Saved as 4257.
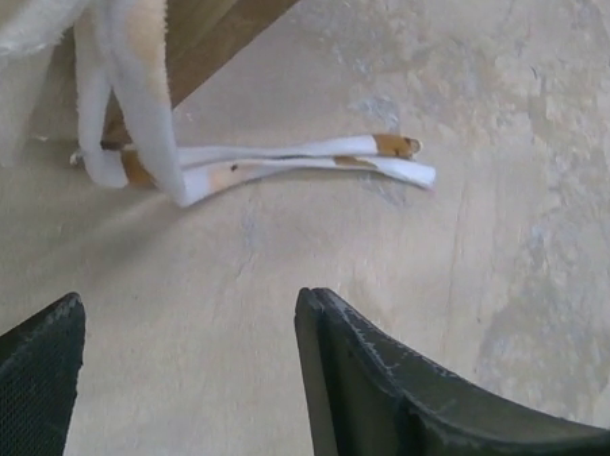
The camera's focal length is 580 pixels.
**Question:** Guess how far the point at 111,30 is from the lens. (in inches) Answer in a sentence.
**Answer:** From the viewpoint of this photo, the point at 111,30 is 3.3 in away.

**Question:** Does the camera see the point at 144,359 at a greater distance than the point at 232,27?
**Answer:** yes

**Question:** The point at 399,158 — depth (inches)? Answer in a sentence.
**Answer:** The picture puts the point at 399,158 at a depth of 11.6 in.

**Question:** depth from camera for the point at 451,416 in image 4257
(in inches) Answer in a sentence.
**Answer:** The point at 451,416 in image 4257 has a depth from the camera of 3.1 in.

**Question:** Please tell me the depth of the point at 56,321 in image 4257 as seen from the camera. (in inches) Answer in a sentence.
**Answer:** In camera coordinates, the point at 56,321 in image 4257 has a depth of 4.6 in.

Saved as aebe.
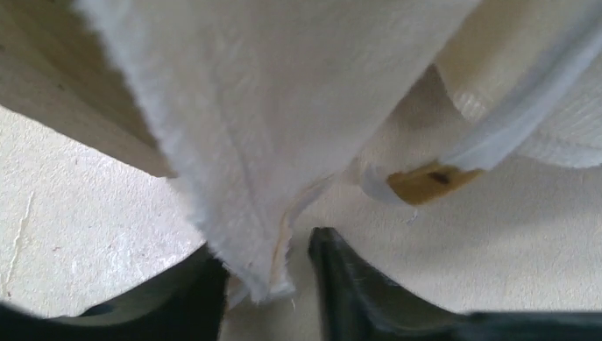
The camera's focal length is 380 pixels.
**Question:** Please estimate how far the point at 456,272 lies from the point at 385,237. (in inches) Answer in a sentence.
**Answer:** The vector from the point at 456,272 to the point at 385,237 has a length of 1.3 in.

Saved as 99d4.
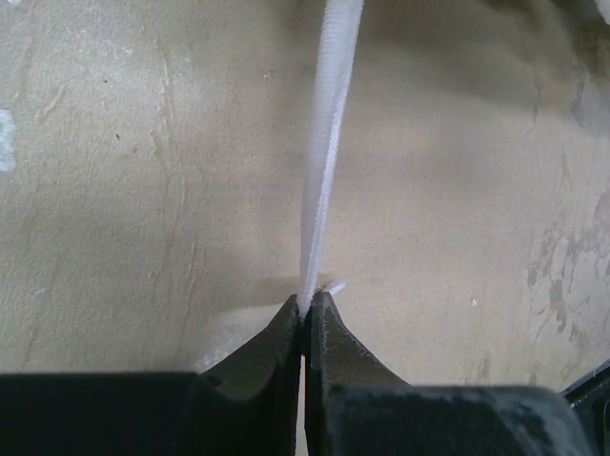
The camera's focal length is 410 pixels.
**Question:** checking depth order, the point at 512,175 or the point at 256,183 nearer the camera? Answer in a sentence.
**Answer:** Of the point at 512,175 and the point at 256,183, the one in front from the camera's view is the point at 256,183.

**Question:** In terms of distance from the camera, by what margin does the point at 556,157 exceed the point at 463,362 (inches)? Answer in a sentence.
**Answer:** Taking the point at 463,362 as the reference, the point at 556,157 is farther away by 2.9 in.

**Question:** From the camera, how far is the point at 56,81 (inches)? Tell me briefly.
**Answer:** The scene depth at the point at 56,81 is 5.1 in.

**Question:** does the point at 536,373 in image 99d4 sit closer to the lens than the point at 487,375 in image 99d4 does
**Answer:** no

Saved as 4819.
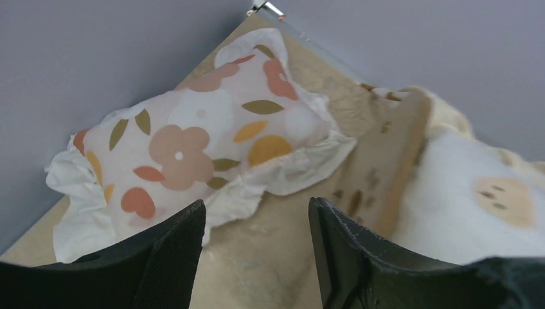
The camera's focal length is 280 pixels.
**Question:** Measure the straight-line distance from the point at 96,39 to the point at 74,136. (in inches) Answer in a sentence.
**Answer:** Taking depth into account, the point at 96,39 and the point at 74,136 are 4.1 in apart.

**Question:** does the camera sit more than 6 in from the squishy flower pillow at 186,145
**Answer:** yes

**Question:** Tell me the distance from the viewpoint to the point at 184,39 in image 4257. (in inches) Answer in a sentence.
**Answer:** The distance between the camera and the point at 184,39 in image 4257 comes out to 5.5 in.

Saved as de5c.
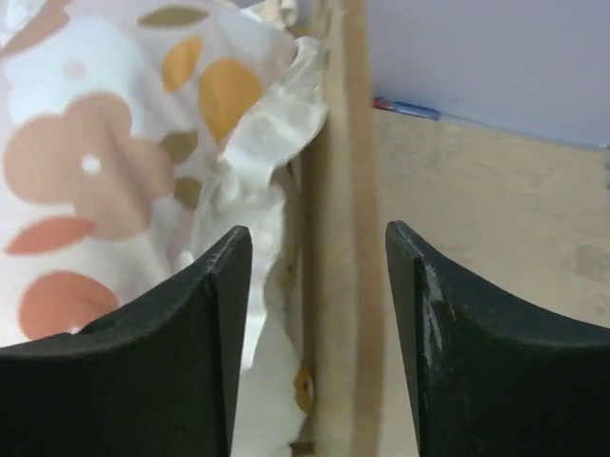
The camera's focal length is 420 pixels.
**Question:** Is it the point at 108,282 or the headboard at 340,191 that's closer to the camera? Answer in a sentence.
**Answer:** Between the point at 108,282 and the headboard at 340,191, the one closer to the camera is the point at 108,282.

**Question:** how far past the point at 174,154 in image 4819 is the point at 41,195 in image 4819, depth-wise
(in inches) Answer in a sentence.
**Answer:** Taking the point at 174,154 in image 4819 as the reference, the point at 41,195 in image 4819 is farther away by 1.5 in.

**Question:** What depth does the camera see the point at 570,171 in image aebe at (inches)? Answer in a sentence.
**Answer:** The z-distance from the camera to the point at 570,171 in image aebe is 6.3 in.

